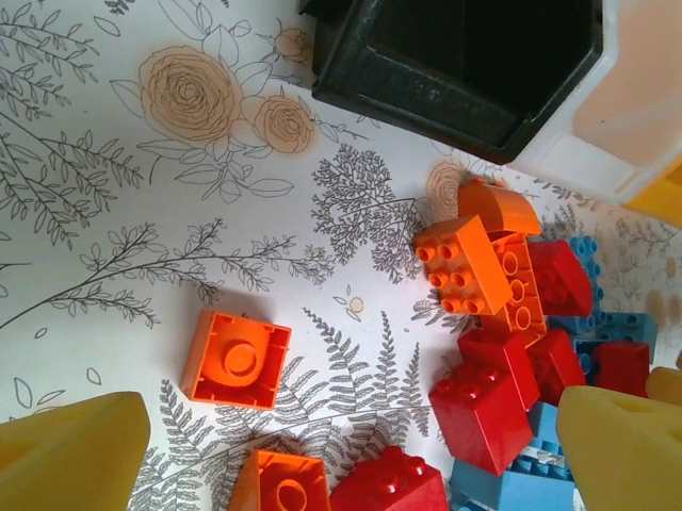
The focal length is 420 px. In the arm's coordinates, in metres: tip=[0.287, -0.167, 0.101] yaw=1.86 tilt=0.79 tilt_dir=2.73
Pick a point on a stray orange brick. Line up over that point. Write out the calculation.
Stray orange brick: at (237, 359)
Where the gripper would land: (245, 370)
Error right in the picture ≈ -0.003 m
Error up in the picture ≈ 0.004 m
Picture right, in the arm's axes = (cos(yaw), sin(yaw)) = (cos(1.86), sin(1.86)) = (-0.285, 0.958)
Picture up, in the arm's axes = (-sin(yaw), cos(yaw)) = (-0.958, -0.285)
Move = error right × picture right + error up × picture up = -0.003 × (-0.285, 0.958) + 0.004 × (-0.958, -0.285) = (-0.003, -0.004) m
Goal = tip + move = (0.287, -0.167) + (-0.003, -0.004) = (0.284, -0.171) m
Distance to move = √((-0.003)² + (-0.004)²) = 0.005 m
Already lined up (within 0.02 m)? 0.005 < 0.02, so yes
